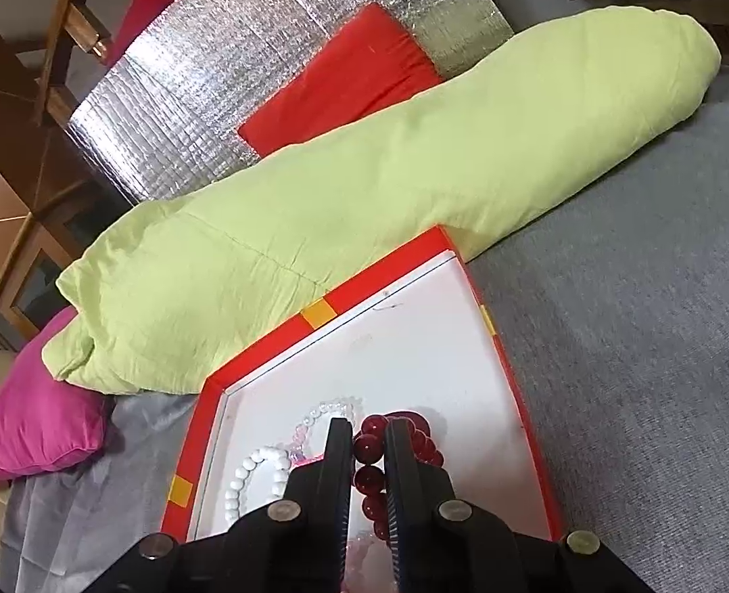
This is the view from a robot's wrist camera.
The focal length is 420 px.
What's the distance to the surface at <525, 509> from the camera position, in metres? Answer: About 0.142m.
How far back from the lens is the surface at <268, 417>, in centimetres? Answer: I'd say 31.4cm.
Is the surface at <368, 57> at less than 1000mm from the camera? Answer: yes
